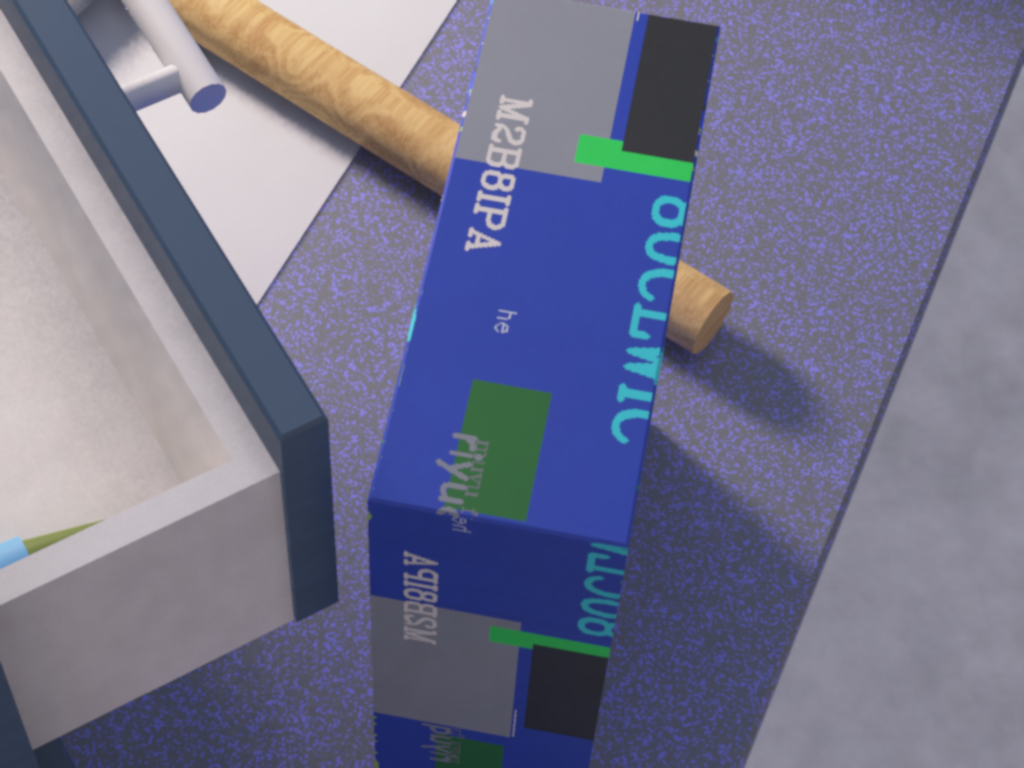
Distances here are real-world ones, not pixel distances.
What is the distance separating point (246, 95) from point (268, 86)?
0.041ft

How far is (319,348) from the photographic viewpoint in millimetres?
787

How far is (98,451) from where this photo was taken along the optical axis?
23.96 inches

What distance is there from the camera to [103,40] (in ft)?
2.797

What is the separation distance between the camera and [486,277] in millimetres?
558

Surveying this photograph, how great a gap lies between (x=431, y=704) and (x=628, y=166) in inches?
6.11

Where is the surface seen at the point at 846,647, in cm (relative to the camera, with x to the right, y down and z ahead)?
(25.9, 20.4, 177.8)

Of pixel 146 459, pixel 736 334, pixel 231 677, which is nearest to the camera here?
pixel 146 459

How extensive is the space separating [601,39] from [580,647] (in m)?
0.158

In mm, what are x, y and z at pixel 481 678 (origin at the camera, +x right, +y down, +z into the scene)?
(-8, 77, 597)

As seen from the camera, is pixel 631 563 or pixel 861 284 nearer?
pixel 631 563

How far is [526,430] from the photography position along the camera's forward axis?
0.536 metres

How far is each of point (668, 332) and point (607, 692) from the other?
0.129 meters

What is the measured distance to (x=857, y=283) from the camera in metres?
0.810

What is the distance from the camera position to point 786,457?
2.534 ft

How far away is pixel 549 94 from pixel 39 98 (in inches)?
5.06

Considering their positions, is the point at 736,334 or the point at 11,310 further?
the point at 736,334

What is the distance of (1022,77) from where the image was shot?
2.079m

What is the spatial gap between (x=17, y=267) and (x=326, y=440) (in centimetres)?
16.0

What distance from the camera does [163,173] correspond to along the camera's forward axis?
1.780 ft

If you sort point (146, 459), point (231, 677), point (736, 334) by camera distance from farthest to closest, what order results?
point (736, 334), point (231, 677), point (146, 459)

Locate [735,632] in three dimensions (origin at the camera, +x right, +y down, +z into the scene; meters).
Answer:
(0.072, 0.080, 0.738)
